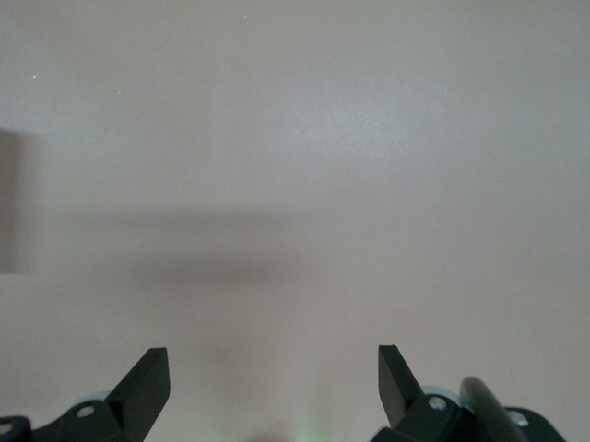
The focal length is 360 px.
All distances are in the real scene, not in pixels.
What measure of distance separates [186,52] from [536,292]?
2.467 ft

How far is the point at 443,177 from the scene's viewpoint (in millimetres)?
620

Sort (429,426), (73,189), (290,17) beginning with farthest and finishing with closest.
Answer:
(73,189) → (290,17) → (429,426)

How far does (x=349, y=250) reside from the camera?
641 mm

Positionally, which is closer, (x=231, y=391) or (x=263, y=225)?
(x=263, y=225)

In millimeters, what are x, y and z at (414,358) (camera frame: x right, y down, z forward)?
(222, 259, 673)

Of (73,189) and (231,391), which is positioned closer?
(73,189)

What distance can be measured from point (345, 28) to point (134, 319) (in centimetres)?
63.4

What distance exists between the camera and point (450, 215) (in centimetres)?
63.1

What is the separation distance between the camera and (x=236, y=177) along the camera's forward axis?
62.0 centimetres

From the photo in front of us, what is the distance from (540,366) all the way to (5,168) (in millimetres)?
1046

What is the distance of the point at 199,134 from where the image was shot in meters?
0.61

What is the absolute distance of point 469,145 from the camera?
2.006 ft

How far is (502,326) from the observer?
664 millimetres

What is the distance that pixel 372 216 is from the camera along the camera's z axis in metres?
0.63

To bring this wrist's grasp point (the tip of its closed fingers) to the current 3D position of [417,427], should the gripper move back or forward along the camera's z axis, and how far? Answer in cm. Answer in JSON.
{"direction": "back", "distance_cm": 6.4}

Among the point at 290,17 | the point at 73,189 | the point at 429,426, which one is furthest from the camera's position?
the point at 73,189

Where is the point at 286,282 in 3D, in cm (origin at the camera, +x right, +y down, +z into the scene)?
(-2.0, 10.9, 65.0)

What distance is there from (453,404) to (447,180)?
576 mm

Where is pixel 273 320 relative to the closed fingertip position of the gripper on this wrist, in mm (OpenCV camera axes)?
(-34, 123, 498)

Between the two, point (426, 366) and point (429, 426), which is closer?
point (429, 426)

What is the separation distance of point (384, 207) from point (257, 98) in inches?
11.36

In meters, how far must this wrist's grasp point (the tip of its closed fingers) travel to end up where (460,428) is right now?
0.09

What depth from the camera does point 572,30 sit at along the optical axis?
1.910 feet

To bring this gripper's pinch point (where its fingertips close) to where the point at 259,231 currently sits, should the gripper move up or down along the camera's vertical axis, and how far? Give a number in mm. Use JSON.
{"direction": "up", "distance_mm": 44}

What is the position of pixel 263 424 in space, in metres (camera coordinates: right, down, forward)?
(-0.067, 0.398, 0.695)

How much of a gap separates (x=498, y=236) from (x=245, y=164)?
18.40 inches
